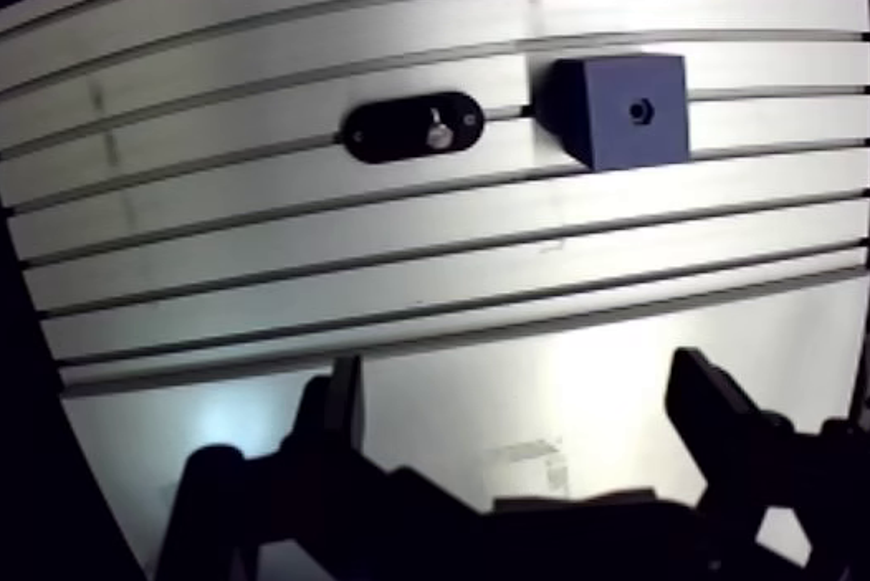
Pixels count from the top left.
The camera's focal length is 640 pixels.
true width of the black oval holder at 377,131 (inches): 1.8
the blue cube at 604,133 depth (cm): 39.9
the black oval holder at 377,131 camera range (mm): 450
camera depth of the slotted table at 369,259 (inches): 20.0
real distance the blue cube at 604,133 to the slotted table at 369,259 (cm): 21.0
